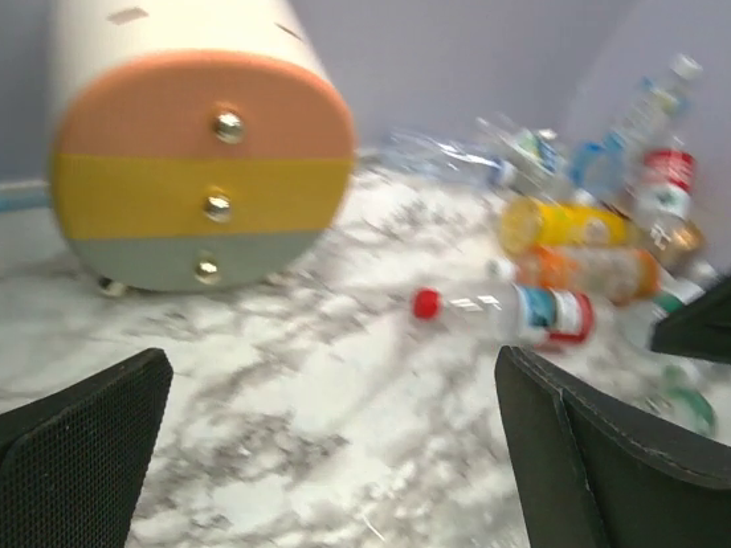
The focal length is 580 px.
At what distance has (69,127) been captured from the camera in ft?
1.196

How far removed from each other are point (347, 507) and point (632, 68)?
74.3 cm

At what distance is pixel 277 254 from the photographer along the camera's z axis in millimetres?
525

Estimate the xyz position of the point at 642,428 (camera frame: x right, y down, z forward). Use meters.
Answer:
(0.044, 0.025, 0.091)

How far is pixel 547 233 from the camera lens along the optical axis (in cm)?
67.7

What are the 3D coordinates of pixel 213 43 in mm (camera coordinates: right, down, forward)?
(-97, -148, 369)

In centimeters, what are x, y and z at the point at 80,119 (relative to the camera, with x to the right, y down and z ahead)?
(-18.1, -9.8, 36.2)

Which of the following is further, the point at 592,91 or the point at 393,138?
the point at 592,91

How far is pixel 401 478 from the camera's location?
492 mm

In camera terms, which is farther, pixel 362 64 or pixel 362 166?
pixel 362 166

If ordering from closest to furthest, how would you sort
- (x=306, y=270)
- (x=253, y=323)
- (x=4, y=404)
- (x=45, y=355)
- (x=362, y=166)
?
(x=4, y=404)
(x=45, y=355)
(x=253, y=323)
(x=306, y=270)
(x=362, y=166)

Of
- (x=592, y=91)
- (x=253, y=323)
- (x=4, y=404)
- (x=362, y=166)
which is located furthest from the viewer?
(x=592, y=91)

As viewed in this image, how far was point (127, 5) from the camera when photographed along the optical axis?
39.0 cm

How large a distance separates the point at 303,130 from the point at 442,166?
0.412 meters

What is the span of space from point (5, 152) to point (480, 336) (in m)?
0.506

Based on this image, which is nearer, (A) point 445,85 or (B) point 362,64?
(B) point 362,64

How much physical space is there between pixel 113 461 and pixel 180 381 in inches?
15.49

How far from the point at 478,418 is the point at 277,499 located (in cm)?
21.3

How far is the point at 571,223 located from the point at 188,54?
0.499m

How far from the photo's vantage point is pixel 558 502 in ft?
0.351

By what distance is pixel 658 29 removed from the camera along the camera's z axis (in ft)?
2.637

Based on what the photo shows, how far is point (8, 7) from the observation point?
0.446 m

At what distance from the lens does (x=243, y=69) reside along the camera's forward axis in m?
0.375
